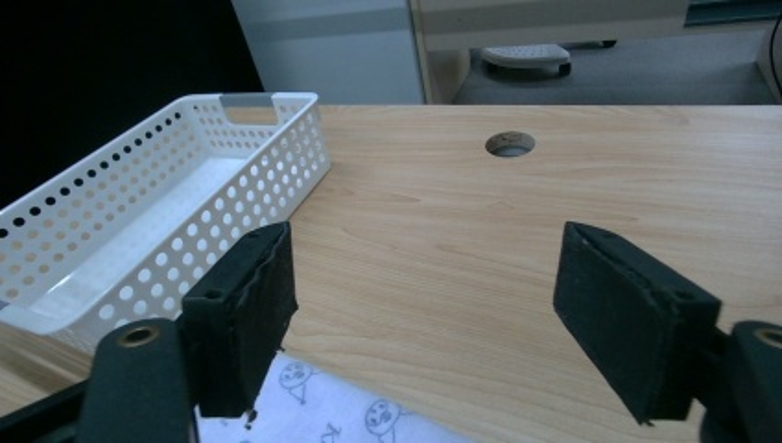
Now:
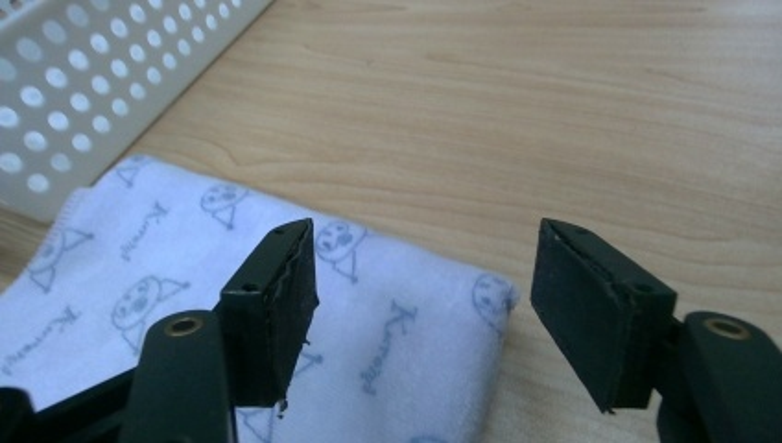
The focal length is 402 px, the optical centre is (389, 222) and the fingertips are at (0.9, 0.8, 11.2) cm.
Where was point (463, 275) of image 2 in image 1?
out of view
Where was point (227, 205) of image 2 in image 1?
[299, 383]
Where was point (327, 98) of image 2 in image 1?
[362, 279]
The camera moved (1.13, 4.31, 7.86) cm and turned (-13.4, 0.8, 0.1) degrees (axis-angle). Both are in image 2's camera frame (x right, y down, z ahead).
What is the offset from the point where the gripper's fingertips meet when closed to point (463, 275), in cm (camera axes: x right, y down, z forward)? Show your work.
In image 1: out of view, so can't triangulate
Depth ≈ 12.0 cm
Right of the camera = (x - centre x) * depth / focal length = (463 - 389) * 12.0 / 402 = 2.2 cm
Down from the camera = (y - centre y) * depth / focal length = (275 - 222) * 12.0 / 402 = 1.6 cm
Offset = (right, down, depth) - fingertips = (2.2, 1.6, 12.0) - (0.9, 0.8, 11.2) = (1.3, 0.8, 0.8) cm
Between the fingers? yes
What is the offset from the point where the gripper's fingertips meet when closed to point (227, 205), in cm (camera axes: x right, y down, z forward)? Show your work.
In image 1: (299, 383)
Lens distortion: small
With the camera's turn undone = (299, 383) rotated by (13.4, -0.8, -0.1) degrees = (299, 282)
Parallax in y = 282 - 205 = 77 px
Pixels from centre = 282 - 222 = 60 px
Depth = (focal length * move down - pixels from centre * move ahead) / parallax = (402 * 4.31 - 60 * 7.86) / 77 = (1732.62 - 471.6) / 77 = 1261.02 / 77 = 16.4 cm
Right of the camera = (x - centre x) * depth / focal length = (227 - 389) * 16.4 / 402 = -6.6 cm
Down from the camera = (y - centre y) * depth / focal length = (205 - 222) * 16.4 / 402 = -0.7 cm
Offset = (right, down, depth) - fingertips = (-6.6, -0.7, 16.4) - (0.9, 0.8, 11.2) = (-7.5, -1.5, 5.2) cm
Between the fingers? no
